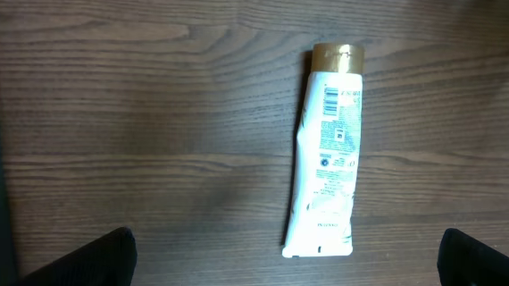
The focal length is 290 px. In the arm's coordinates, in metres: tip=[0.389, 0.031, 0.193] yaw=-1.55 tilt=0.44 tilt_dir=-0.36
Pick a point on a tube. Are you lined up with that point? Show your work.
Tube: pixel (318, 238)
Where the gripper would land: (246, 165)
Gap right in the image ~ 0.070 m
Gap up in the image ~ -0.070 m
Image right, in the arm's axes = (cos(yaw), sin(yaw)) = (cos(-1.55), sin(-1.55)) = (0.021, -1.000)
Image up, in the arm's axes = (-sin(yaw), cos(yaw)) = (1.000, 0.021)
Move = gap right * image right + gap up * image up = 0.070 * (0.021, -1.000) + (-0.070) * (1.000, 0.021) = (-0.069, -0.071) m
Goal = tip + move = (0.389, 0.031) + (-0.069, -0.071) = (0.320, -0.040) m
Length of the move = sqrt((-0.069)**2 + (-0.071)**2) = 0.099 m
Lined up (within 0.02 m)? 0.099 >= 0.02, so no
